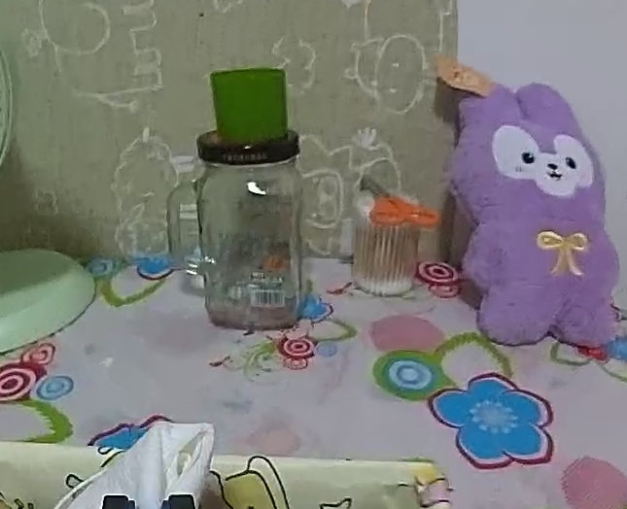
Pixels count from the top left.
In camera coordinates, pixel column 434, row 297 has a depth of 49.9 centimetres.
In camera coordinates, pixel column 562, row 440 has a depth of 33.8 centimetres.
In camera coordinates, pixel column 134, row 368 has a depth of 39.2 centimetres.
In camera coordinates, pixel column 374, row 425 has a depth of 34.7 centimetres.
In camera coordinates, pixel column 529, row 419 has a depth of 35.6 centimetres.
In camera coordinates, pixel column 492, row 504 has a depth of 28.9 centimetres.
